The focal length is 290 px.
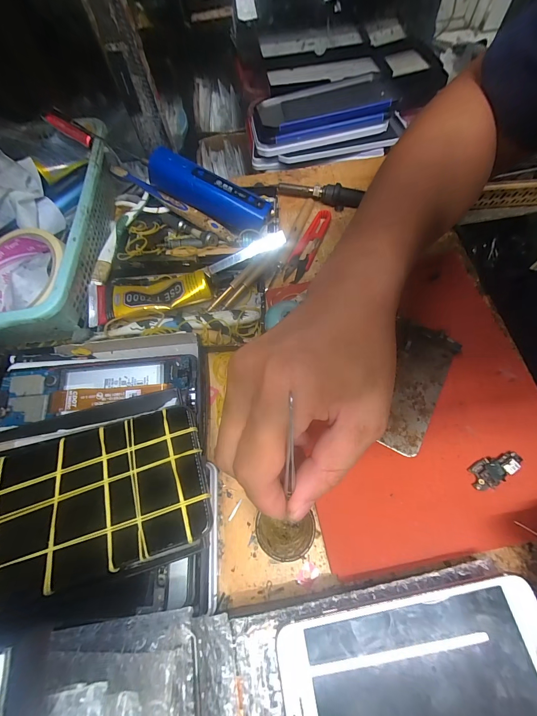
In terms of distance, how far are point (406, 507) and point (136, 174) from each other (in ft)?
2.108

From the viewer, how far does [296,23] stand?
0.464 meters

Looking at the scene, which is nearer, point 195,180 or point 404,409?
point 404,409

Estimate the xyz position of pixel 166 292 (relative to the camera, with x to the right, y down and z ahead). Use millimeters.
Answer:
(-102, -66, 293)

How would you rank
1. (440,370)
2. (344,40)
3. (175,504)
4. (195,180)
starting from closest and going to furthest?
(175,504) → (440,370) → (195,180) → (344,40)

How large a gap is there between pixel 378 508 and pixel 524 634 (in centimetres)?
9.5

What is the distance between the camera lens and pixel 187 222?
33.0 cm

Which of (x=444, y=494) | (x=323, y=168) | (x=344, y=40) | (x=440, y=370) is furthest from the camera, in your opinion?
(x=344, y=40)

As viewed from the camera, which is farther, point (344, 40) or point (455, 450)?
point (344, 40)

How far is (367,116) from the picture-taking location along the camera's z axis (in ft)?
1.186

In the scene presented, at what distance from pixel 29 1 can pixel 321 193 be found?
24.51 inches

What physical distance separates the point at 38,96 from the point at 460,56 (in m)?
0.861

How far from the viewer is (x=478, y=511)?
21.6cm

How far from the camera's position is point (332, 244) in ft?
1.091

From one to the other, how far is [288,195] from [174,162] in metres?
0.138

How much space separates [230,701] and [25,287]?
343mm

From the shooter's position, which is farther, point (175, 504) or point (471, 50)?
point (471, 50)

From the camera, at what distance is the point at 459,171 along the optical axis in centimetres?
21.9

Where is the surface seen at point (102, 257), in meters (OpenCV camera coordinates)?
(-0.171, -0.104, 0.303)

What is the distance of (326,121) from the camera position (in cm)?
35.9

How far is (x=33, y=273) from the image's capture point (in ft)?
0.875

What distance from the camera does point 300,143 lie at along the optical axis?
1.254ft

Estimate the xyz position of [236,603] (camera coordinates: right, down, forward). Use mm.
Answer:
(-23, 173, 207)
